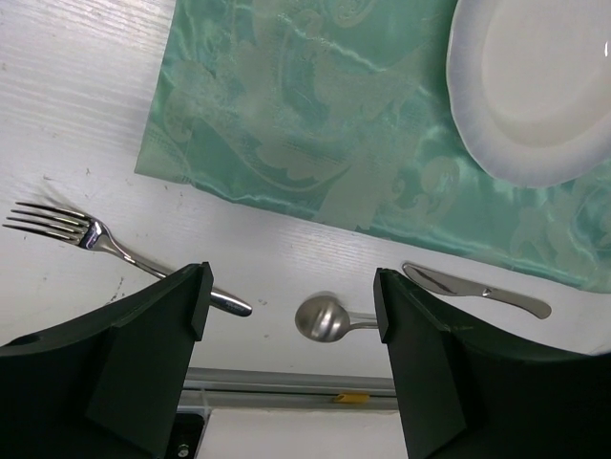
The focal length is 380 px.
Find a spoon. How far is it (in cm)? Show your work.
Position in the image: (321, 319)
Edges: (323, 342), (343, 308)
Size in the image = sqrt((343 - 323)^2 + (342 - 308)^2) = 39 px
True size ≈ 3.8 cm
Depth = focal length * true size / size in the image = 380 * 3.8 / 39 = 37.0 cm
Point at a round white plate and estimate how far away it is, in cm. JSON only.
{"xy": [529, 61], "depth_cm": 28.5}
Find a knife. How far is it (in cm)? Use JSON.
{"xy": [437, 282], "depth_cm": 37.8}
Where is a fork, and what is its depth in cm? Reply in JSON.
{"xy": [74, 229], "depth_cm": 26.7}
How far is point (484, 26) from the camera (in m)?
0.254
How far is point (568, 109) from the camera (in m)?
0.306
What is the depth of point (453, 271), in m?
0.377
